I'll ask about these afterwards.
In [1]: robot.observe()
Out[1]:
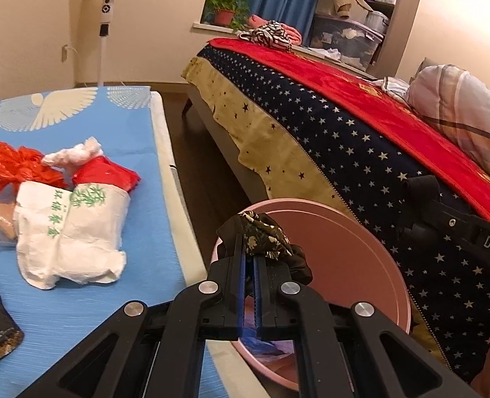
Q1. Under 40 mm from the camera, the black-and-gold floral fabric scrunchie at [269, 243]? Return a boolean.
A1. false

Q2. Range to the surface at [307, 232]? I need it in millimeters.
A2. 336 mm

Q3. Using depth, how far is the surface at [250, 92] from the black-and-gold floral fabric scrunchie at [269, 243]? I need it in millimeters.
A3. 533 mm

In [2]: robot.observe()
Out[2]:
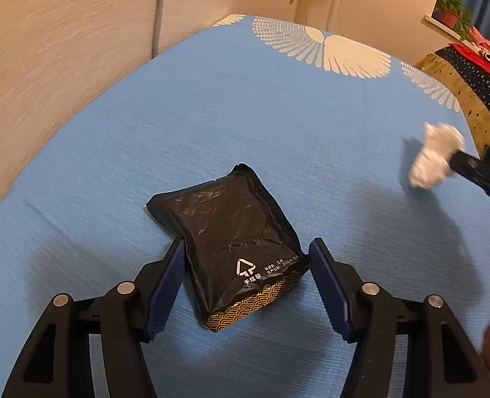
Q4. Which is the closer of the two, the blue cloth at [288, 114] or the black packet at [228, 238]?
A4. the black packet

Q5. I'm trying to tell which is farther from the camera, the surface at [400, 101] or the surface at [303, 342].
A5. the surface at [400, 101]

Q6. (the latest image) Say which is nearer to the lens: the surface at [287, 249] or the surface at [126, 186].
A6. the surface at [287, 249]

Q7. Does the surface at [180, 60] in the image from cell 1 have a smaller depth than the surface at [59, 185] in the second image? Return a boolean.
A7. false

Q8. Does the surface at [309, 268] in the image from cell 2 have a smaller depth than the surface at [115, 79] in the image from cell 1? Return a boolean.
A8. true

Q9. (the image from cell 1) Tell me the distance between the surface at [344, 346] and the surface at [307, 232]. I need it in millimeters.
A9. 277 mm

